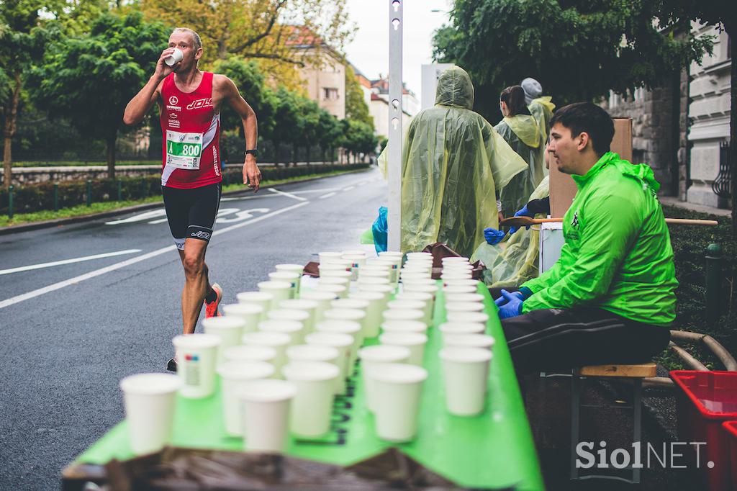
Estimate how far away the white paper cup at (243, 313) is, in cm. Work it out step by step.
Opposite edges: (223, 315), (262, 315)
Physical size ≈ 10.5 cm
Apparent size = 262 − 223 = 39 px
Focal length ≈ 760 px
Depth = focal length × physical size ÷ apparent size = 760 × 10.5 ÷ 39 = 204.6 cm
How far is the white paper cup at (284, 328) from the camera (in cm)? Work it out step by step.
Opposite edges: (258, 328), (304, 333)
Physical size ≈ 11.4 cm
Apparent size = √((304 − 258)² + (333 − 328)²) = 46 px
Depth = focal length × physical size ÷ apparent size = 760 × 11.4 ÷ 46 = 188.3 cm
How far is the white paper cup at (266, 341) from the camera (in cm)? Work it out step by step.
Opposite edges: (242, 340), (291, 340)
Physical size ≈ 11.3 cm
Apparent size = 291 − 242 = 49 px
Depth = focal length × physical size ÷ apparent size = 760 × 11.3 ÷ 49 = 175.3 cm
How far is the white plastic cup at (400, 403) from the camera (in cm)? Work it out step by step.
Opposite edges: (396, 363), (396, 442)
Physical size ≈ 15.4 cm
Apparent size = 442 − 363 = 79 px
Depth = focal length × physical size ÷ apparent size = 760 × 15.4 ÷ 79 = 148.2 cm
